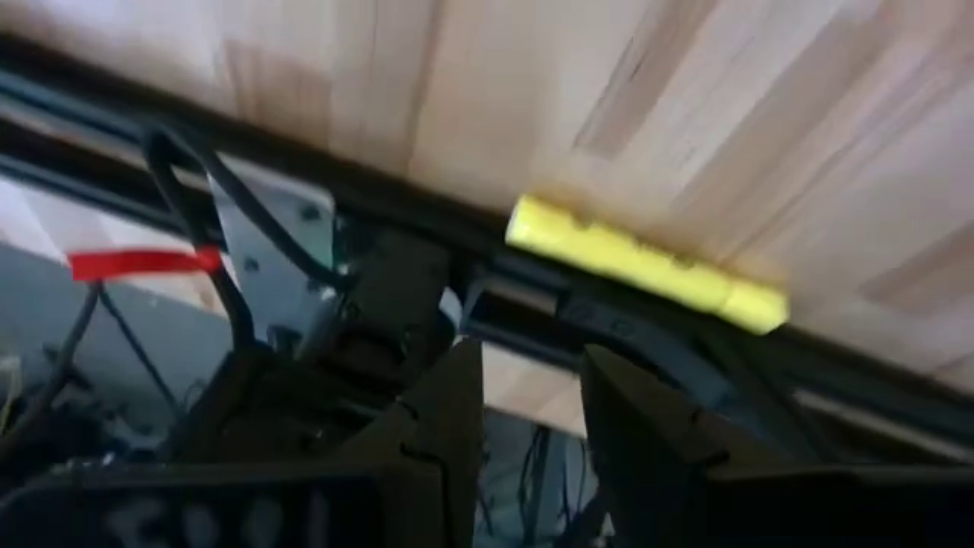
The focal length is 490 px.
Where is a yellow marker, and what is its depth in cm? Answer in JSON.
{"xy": [647, 262], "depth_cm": 19.6}
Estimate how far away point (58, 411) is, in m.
3.406
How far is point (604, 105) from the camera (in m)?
0.160
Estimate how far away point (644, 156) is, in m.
0.171
